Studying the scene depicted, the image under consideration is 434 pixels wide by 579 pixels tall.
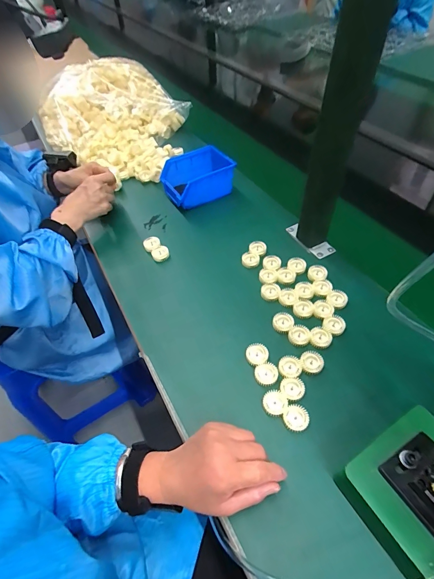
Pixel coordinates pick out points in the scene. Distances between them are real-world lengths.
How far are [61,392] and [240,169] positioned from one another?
3.535 ft

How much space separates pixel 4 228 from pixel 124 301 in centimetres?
22.8

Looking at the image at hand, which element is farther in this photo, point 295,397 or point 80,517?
point 295,397

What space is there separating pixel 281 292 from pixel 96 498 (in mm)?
370

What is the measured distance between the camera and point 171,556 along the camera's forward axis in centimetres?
45.4

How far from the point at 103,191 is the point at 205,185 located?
0.668 ft

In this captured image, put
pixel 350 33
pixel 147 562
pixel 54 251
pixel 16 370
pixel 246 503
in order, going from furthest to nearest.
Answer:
pixel 16 370 > pixel 54 251 > pixel 147 562 > pixel 350 33 > pixel 246 503

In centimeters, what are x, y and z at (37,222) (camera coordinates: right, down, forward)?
(-32.9, -12.2, 57.8)

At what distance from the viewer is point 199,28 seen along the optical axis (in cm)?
216.9

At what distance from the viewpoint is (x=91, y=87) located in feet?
2.88

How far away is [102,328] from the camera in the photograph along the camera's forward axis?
0.77 metres

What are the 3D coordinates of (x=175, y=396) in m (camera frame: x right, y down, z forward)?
(-0.058, 0.148, 0.435)

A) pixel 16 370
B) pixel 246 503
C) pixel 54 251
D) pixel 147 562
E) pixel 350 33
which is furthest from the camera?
pixel 16 370

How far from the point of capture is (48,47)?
454 mm

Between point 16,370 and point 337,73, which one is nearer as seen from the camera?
point 337,73

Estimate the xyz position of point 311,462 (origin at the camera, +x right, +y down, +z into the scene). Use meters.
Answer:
(0.112, 0.206, 0.374)

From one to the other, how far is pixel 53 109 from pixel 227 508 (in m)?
0.98

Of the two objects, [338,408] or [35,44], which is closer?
[338,408]

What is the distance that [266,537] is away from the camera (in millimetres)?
333

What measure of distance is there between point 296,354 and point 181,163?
492mm

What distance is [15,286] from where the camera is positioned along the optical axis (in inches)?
19.39

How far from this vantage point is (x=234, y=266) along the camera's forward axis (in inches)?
22.50

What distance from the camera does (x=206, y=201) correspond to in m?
0.69
